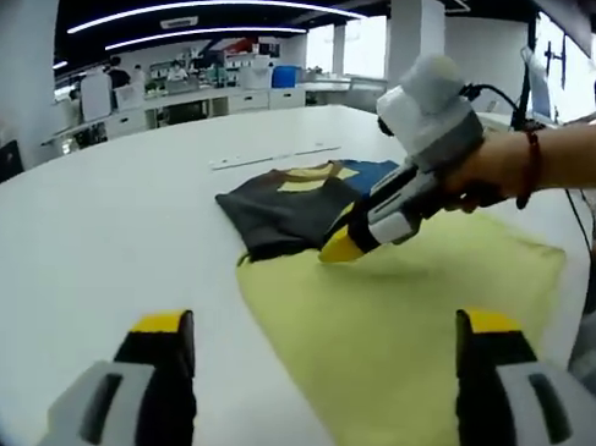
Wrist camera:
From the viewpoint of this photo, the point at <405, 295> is 21cm away.
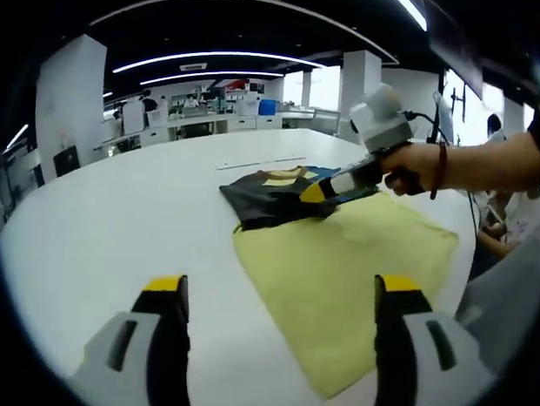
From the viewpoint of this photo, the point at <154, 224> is 28cm away.
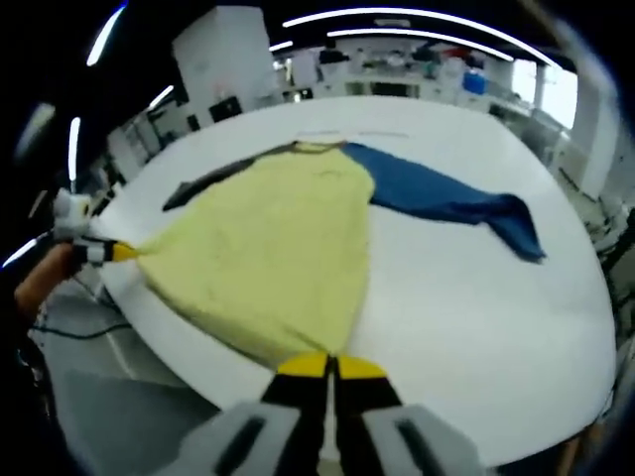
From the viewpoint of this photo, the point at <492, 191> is 25cm away.
